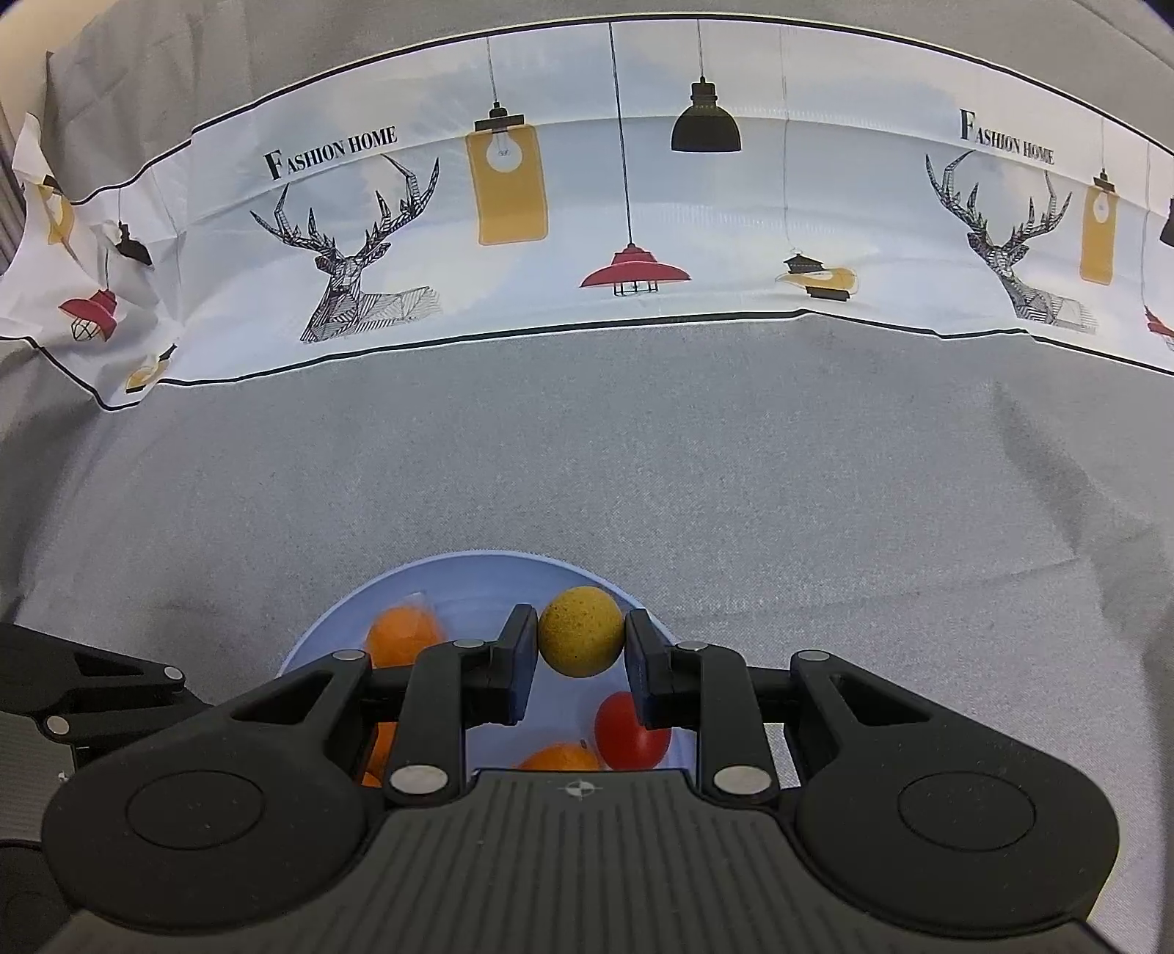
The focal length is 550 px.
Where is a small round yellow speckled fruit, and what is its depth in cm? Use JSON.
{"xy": [580, 632], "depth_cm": 13.4}
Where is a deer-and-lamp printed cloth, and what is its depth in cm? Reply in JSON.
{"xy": [588, 221], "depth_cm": 42.7}
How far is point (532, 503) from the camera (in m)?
0.29
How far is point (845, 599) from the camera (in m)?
0.24
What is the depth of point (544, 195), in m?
0.42
